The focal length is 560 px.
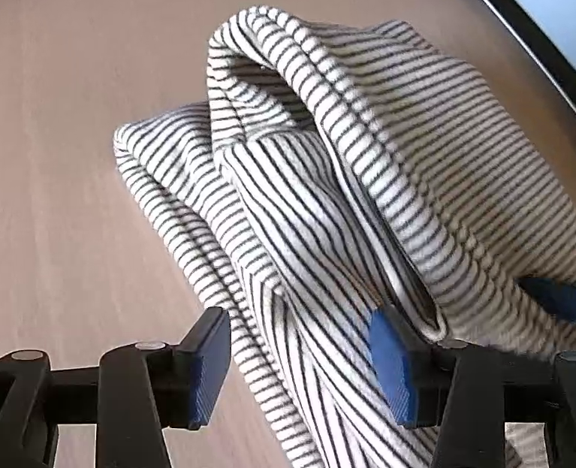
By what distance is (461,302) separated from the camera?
0.159 m

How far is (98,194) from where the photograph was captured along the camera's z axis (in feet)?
0.751

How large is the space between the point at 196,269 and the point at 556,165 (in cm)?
28.0

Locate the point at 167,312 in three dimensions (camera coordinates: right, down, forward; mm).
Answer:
(-46, 30, 210)

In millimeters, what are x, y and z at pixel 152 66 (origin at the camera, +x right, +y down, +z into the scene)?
(-73, -88, 283)

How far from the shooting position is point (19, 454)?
0.218 feet

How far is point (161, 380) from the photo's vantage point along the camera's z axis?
0.105 m

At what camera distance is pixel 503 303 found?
0.165 m

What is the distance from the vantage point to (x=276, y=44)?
0.533 ft

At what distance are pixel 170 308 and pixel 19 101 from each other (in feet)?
0.410

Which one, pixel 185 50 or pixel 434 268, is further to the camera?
pixel 185 50

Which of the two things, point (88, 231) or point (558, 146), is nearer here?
point (88, 231)

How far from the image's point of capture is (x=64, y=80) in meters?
0.257

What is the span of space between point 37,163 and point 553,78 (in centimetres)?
37.3

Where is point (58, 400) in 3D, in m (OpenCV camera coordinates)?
(-0.041, 0.031, 0.093)

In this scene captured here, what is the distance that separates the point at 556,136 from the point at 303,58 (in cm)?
30.5

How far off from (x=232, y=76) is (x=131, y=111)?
4.00 inches

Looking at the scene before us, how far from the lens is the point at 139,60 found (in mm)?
282

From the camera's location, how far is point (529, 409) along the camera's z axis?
0.090 m

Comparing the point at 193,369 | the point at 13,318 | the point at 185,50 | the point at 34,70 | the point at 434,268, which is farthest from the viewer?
the point at 185,50

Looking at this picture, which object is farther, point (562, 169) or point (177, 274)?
point (562, 169)

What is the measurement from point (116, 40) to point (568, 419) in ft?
0.931

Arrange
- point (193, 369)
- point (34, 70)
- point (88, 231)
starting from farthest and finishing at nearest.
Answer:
point (34, 70), point (88, 231), point (193, 369)
